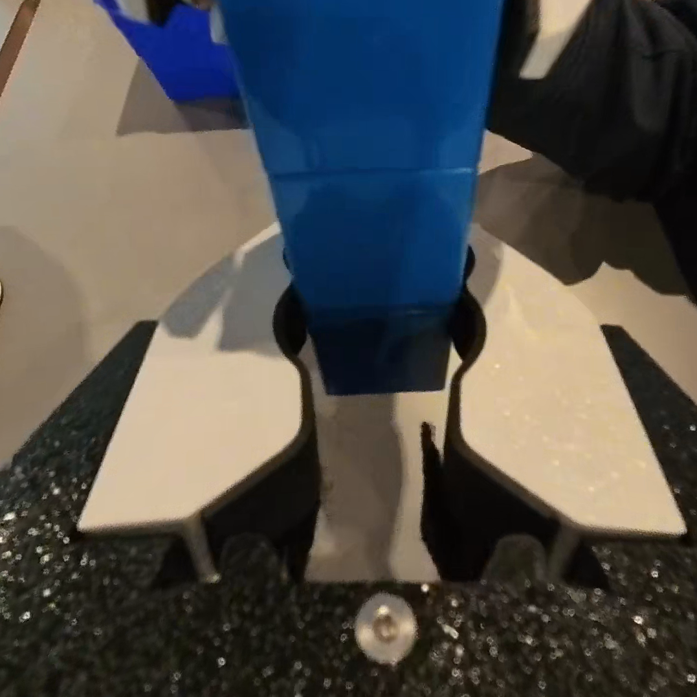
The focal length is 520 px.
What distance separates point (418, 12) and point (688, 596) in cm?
7.0

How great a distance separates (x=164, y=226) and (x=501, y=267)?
335 mm

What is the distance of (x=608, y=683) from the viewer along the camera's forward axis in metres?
0.051

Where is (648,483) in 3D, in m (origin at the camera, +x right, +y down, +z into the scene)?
(0.039, 0.017, 0.069)

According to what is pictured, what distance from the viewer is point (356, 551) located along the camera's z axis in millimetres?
290

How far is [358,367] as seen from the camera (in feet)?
0.394

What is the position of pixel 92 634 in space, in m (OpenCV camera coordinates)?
(-0.024, 0.026, 0.056)

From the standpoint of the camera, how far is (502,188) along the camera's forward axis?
360 mm

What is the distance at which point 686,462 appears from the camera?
70 millimetres

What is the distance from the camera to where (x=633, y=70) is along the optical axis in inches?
9.12

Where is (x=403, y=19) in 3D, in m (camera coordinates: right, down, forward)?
(0.006, -0.037, 0.052)

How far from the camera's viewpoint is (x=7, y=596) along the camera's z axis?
0.063 meters

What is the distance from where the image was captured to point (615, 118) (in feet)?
0.815

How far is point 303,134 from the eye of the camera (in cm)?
6.7
